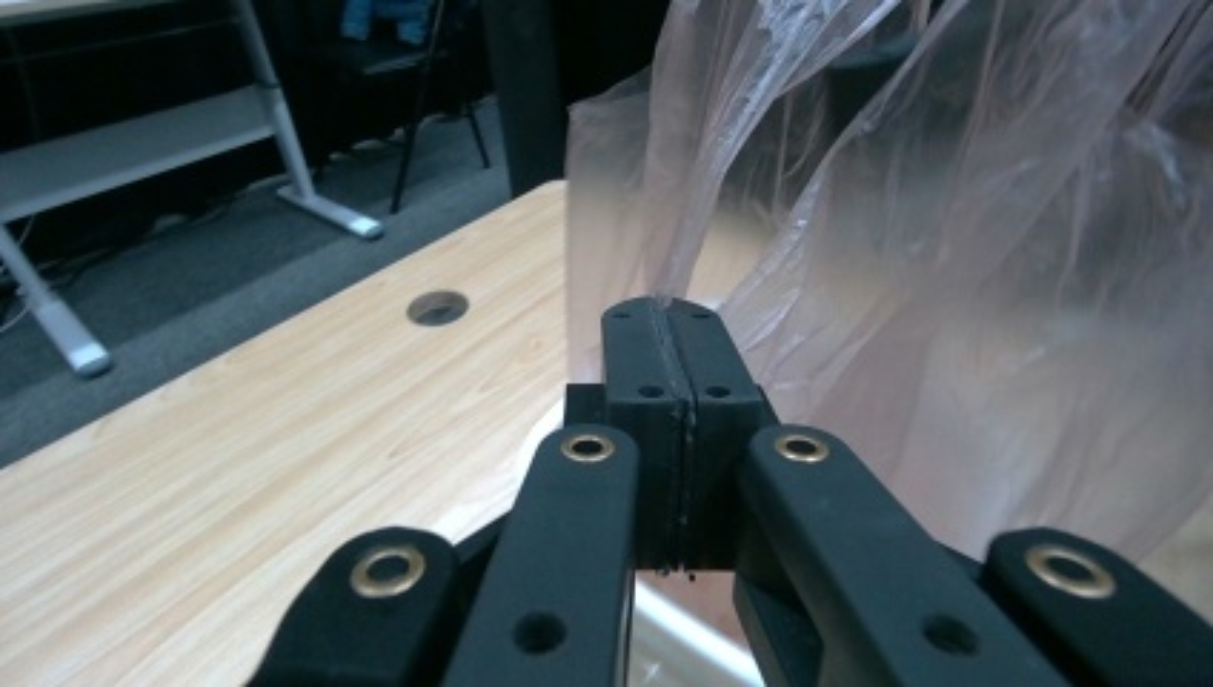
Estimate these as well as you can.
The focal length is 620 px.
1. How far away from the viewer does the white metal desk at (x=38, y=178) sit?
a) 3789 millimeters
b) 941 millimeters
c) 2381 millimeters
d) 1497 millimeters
d)
